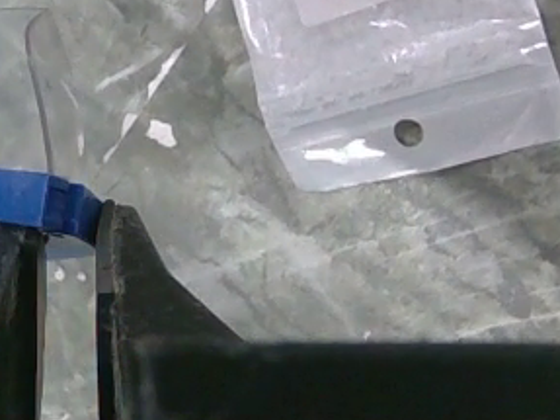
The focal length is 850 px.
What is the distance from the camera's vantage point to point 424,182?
0.591ft

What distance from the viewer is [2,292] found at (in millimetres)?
97

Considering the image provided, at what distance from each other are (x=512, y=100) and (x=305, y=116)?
41 millimetres

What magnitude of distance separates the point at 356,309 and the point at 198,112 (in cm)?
5.7

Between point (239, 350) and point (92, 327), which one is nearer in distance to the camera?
point (239, 350)

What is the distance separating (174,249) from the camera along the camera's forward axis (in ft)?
0.715

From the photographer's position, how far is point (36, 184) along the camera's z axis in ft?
0.389

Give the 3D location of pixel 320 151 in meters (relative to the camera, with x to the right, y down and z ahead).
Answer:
(0.008, -0.013, 0.186)

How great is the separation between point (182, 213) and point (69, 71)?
5.0cm

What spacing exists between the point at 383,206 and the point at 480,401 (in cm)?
15.1

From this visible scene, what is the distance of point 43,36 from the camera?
22.2cm

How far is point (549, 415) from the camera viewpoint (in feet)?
0.119

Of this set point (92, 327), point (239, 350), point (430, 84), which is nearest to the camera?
point (239, 350)

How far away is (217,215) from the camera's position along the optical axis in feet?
0.684

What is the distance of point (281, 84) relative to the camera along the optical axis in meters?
0.184

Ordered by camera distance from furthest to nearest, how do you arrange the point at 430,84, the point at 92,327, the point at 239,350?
the point at 92,327 → the point at 430,84 → the point at 239,350

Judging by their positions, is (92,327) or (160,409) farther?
(92,327)

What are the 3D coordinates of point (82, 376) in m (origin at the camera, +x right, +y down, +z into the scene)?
(-0.058, 0.049, 0.248)

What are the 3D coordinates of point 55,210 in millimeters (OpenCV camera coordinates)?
(-32, 0, 120)

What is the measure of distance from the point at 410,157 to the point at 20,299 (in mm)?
95

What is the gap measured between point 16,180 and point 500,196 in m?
0.096

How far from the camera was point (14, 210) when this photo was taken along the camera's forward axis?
0.391 feet

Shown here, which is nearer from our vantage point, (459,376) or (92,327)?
(459,376)
